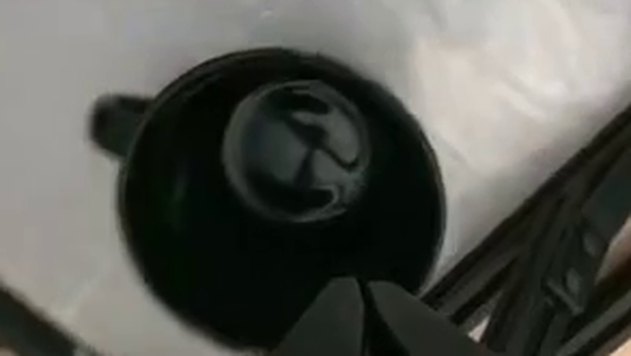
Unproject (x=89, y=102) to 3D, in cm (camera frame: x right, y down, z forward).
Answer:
(-10.4, -3.5, 32.3)

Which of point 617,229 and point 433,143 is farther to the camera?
point 433,143

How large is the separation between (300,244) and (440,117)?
0.085 meters

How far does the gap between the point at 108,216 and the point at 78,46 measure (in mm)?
83

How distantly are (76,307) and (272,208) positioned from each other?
0.405ft

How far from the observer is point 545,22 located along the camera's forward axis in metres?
0.298

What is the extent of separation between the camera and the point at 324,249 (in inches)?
12.23

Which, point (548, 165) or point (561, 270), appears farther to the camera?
point (548, 165)

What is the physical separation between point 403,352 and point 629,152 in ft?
0.763

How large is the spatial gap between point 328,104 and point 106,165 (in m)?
0.112

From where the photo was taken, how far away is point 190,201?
29.3 cm

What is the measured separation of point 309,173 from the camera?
0.317 m

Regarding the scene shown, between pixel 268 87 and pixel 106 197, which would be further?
pixel 106 197

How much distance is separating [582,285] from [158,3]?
0.695 ft

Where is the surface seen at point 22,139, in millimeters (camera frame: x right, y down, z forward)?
(-139, -18, 332)

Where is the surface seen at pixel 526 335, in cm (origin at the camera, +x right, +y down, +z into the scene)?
(7.9, 5.9, 26.0)

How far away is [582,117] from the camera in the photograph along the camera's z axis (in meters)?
0.310

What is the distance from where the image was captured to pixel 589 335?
0.322m

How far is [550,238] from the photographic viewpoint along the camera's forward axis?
282mm

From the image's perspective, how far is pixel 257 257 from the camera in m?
0.303

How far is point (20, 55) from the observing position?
31.8cm
